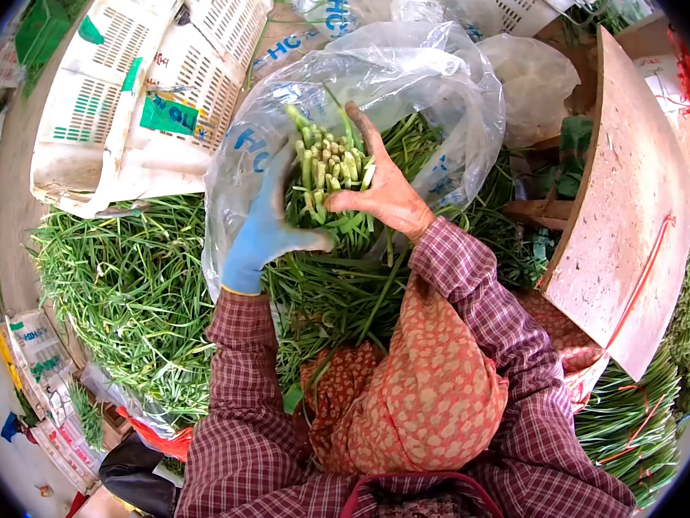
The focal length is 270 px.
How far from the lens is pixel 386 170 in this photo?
0.272 meters

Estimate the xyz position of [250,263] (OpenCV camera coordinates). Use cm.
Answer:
(-10.9, 0.5, 29.3)

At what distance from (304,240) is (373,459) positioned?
0.804 ft

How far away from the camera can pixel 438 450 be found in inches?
5.97

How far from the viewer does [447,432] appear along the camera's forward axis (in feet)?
0.499

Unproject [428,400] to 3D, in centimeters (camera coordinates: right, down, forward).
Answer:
(6.3, 10.6, 17.1)

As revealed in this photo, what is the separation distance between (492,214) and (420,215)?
329mm

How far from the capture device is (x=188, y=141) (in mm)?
402

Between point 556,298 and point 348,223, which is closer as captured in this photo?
point 556,298

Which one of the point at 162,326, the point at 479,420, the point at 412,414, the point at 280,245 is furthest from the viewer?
the point at 162,326

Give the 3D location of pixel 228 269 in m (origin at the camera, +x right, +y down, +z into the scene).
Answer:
(-0.138, 0.013, 0.292)

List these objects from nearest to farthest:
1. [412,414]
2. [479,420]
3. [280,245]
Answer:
[479,420], [412,414], [280,245]

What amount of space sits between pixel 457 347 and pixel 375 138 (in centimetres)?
22.6

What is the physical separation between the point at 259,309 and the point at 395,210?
0.664 feet

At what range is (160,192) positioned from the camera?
39.5cm

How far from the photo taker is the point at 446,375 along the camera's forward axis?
0.182 meters

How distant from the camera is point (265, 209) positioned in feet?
0.900

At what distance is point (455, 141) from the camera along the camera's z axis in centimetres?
36.4

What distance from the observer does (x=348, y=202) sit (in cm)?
25.5

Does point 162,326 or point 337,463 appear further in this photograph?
point 162,326

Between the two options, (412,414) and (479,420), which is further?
(412,414)

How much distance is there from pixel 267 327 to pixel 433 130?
459 millimetres

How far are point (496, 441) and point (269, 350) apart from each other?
318mm
